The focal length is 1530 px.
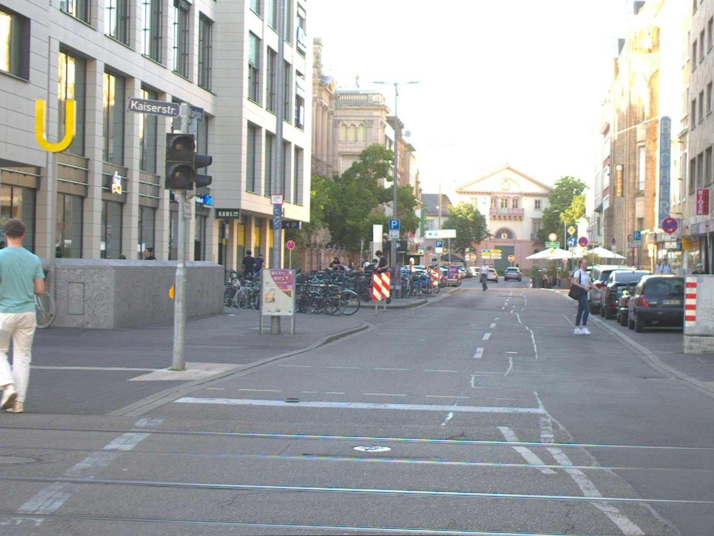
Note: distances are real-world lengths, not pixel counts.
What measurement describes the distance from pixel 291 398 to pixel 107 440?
423 centimetres

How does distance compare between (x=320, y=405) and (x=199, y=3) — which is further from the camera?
(x=199, y=3)

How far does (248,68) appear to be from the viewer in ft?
235

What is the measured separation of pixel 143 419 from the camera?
15233mm

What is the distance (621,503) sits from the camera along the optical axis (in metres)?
10.6

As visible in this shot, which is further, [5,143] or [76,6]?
[76,6]

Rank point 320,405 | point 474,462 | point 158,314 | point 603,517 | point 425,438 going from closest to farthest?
1. point 603,517
2. point 474,462
3. point 425,438
4. point 320,405
5. point 158,314

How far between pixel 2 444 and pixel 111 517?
3.80 metres

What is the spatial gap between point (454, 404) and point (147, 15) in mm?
41825

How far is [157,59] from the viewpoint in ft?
190

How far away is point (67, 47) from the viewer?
154ft

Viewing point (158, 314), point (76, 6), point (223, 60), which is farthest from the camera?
point (223, 60)

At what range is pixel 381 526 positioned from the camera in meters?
9.50

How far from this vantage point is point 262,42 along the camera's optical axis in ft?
236

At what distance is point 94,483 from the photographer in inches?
429

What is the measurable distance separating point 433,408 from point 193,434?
12.3 ft

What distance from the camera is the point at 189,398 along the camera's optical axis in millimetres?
17106

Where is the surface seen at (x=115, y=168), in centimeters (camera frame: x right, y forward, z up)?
(-829, 5255, 340)

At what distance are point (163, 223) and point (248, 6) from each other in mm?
14437

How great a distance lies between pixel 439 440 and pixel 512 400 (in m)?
4.68

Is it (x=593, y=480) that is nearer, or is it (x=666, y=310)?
(x=593, y=480)

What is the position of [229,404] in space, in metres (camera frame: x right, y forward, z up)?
(-1.41, 16.81, -1.49)

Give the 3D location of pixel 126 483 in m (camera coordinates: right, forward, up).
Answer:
(-1.64, 10.87, -1.52)
